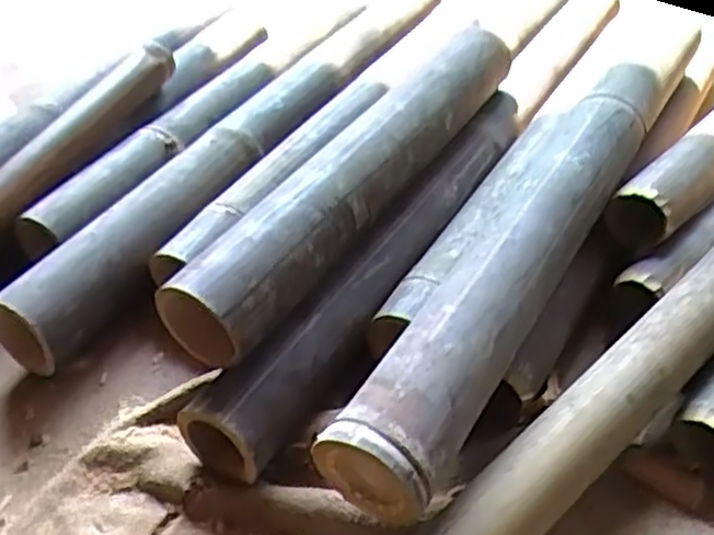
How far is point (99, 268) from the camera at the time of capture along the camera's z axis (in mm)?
657

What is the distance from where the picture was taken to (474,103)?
76.7 cm

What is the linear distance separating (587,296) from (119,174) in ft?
1.518

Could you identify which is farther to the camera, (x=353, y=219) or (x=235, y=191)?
(x=235, y=191)

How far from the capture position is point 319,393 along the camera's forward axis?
571 mm

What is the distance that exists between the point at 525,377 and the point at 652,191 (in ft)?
0.688

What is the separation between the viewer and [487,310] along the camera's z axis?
51.1 centimetres

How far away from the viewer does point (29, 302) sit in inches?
24.48

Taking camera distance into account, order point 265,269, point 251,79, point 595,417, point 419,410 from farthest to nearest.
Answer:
point 251,79, point 265,269, point 595,417, point 419,410

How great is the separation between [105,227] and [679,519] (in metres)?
0.521

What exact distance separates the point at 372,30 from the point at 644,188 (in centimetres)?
45.1

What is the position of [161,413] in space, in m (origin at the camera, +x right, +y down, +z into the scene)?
(-0.154, 0.115, 0.601)

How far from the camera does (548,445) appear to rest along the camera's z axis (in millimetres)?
484

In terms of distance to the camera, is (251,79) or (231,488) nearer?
(231,488)

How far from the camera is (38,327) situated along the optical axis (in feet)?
2.004

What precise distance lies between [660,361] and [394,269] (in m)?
0.225

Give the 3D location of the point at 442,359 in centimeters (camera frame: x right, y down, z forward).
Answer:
(5.4, 5.7, 47.9)

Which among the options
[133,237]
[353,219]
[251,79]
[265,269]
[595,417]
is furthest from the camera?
[251,79]

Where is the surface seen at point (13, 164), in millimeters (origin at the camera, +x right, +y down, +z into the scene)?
(-331, -99, 739)

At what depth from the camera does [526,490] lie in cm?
46.6

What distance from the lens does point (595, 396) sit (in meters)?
0.508

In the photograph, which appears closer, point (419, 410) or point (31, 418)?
point (419, 410)
